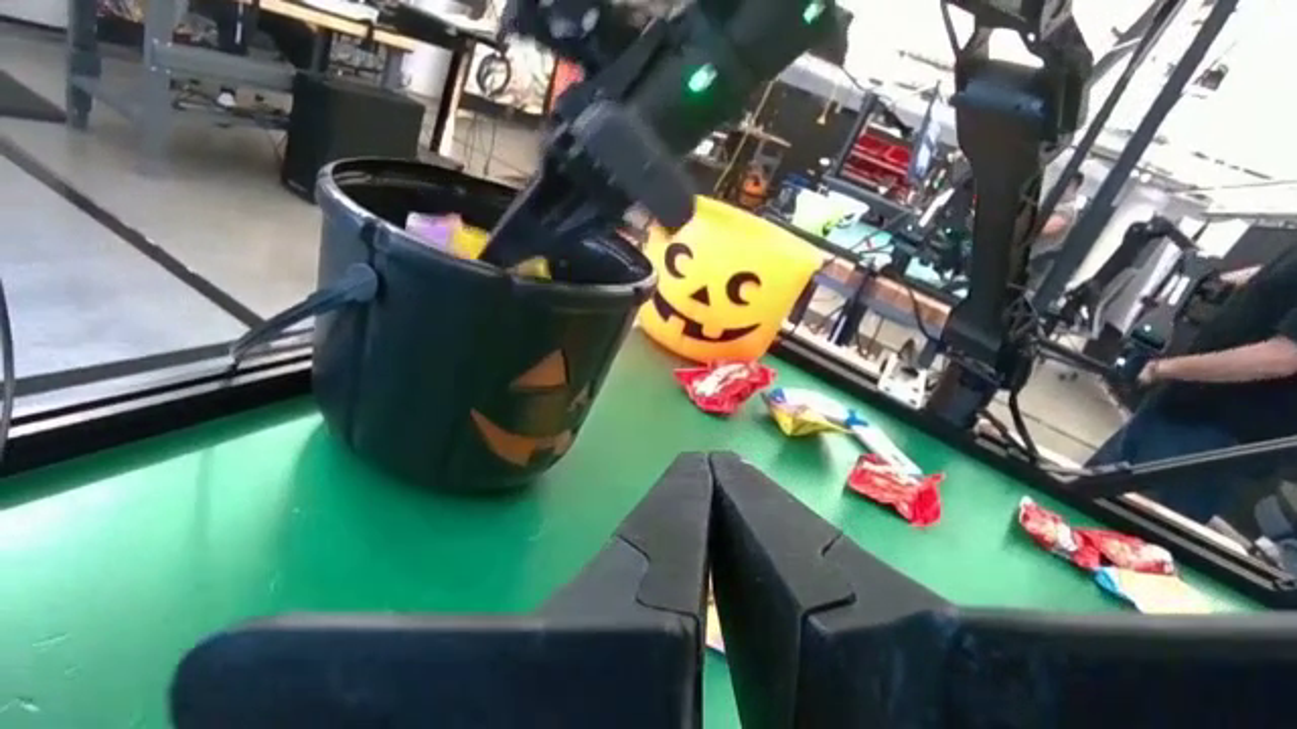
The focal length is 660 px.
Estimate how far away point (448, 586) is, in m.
0.29
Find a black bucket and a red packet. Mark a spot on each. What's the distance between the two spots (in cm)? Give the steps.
Black bucket: pixel (467, 351), depth ≈ 28.2 cm
Red packet: pixel (906, 493), depth ≈ 52.2 cm
Gap across the image ≈ 30.2 cm
Depth gap = 52.2 - 28.2 = 24.0 cm
Total distance = √(gap across the image² + depth gap²) = √(30.2² + 24.0²) = 38.6 cm
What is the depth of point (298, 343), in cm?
38.9
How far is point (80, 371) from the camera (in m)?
1.62
